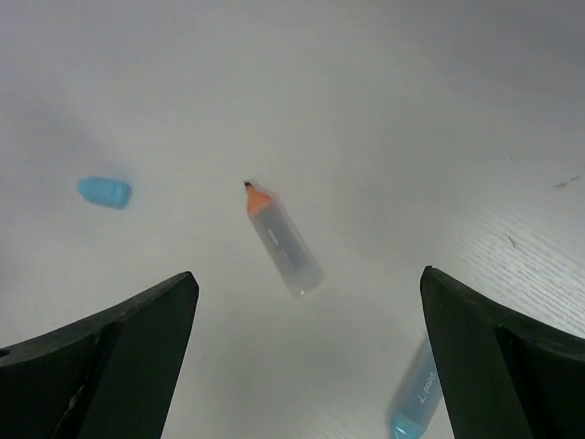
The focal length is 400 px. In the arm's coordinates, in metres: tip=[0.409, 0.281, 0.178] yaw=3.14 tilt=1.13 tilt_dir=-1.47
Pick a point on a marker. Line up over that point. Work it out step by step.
Marker: at (301, 273)
Going straight down, the gripper lands at: (363, 300)
Error right in the image ≈ -0.046 m
Error up in the image ≈ 0.022 m
Image right, in the arm's axes = (cos(yaw), sin(yaw)) = (cos(3.14), sin(3.14)) = (-1.000, 0.002)
Image up, in the arm's axes = (-sin(yaw), cos(yaw)) = (-0.002, -1.000)
Move = error right × image right + error up × image up = -0.046 × (-1.000, 0.002) + 0.022 × (-0.002, -1.000) = (0.046, -0.022) m
Goal = tip + move = (0.409, 0.281) + (0.046, -0.022) = (0.455, 0.259) m
Distance to move = √(0.046² + (-0.022)²) = 0.051 m
Lined up already (within 0.02 m)? 0.051 ≥ 0.02, so no
